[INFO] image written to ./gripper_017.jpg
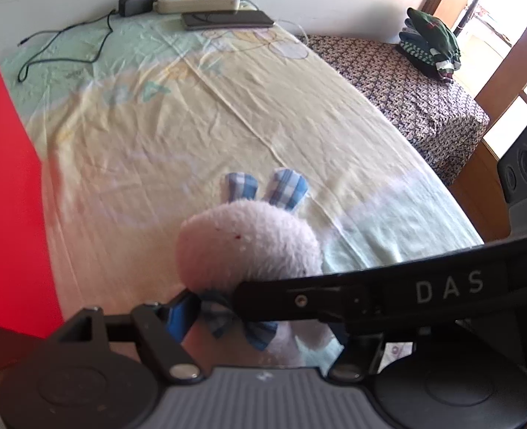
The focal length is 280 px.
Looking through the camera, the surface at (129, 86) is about 297 mm away.
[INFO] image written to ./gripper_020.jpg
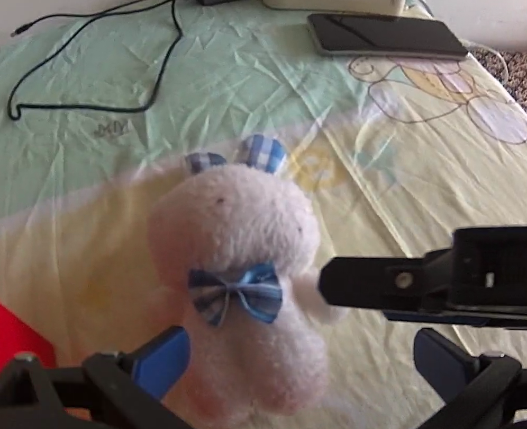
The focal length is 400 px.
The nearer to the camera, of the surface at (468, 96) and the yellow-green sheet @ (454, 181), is the yellow-green sheet @ (454, 181).
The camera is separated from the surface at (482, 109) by 323 mm.
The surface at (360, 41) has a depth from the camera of 365 mm.
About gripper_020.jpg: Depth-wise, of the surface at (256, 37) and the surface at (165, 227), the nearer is the surface at (165, 227).
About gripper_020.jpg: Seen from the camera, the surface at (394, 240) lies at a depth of 240 mm.
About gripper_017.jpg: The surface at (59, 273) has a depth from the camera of 178 mm.
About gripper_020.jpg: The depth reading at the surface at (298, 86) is 330 mm.
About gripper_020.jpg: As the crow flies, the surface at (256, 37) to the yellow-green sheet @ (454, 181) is 245 mm.
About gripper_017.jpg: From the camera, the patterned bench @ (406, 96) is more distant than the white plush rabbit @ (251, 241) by 552 mm.
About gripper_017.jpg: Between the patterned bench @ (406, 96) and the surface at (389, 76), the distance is 95 mm.
